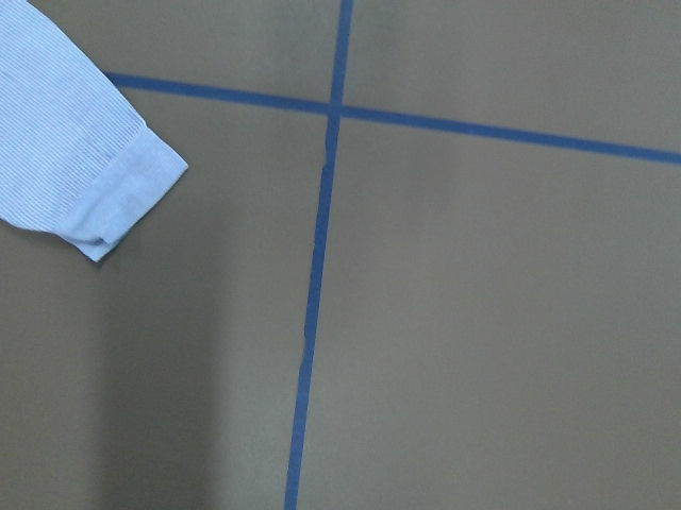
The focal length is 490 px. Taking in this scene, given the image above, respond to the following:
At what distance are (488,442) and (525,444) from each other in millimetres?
31

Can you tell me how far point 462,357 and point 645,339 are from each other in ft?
0.525

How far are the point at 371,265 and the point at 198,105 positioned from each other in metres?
0.186

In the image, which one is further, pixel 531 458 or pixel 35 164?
pixel 531 458

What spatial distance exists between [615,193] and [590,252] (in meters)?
0.055

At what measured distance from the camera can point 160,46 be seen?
0.386 m

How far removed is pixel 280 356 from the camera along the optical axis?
38.9 cm

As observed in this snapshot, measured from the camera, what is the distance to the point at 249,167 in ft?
1.279

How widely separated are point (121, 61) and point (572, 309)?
0.416 m

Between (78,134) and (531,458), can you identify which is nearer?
(78,134)

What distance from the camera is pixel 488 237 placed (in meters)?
0.406

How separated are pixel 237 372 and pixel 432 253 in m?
0.182

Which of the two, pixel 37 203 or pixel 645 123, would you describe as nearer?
pixel 37 203

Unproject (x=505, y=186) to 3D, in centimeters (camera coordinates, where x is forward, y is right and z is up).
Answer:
(40.8, 13.6, 5.6)

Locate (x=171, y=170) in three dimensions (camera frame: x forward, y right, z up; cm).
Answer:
(38.3, -13.2, 6.5)

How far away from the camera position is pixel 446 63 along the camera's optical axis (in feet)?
1.330

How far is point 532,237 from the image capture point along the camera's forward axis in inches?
16.13

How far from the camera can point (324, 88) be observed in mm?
396

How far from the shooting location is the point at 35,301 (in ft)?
1.227

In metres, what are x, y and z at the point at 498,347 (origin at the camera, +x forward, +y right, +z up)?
(0.405, 0.129, -0.078)

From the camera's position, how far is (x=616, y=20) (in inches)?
16.51
